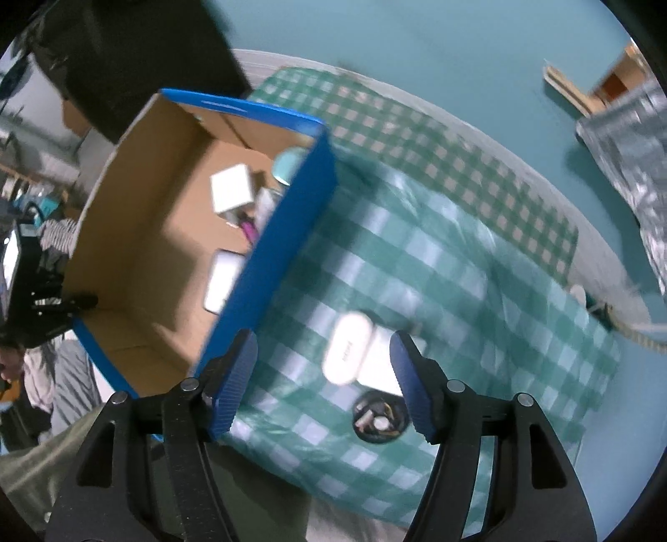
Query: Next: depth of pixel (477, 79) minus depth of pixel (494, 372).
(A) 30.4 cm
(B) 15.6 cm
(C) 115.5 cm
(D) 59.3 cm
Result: B
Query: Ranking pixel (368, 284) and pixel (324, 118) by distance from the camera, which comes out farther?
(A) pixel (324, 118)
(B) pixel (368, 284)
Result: A
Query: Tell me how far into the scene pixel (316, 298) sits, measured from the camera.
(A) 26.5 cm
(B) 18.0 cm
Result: A
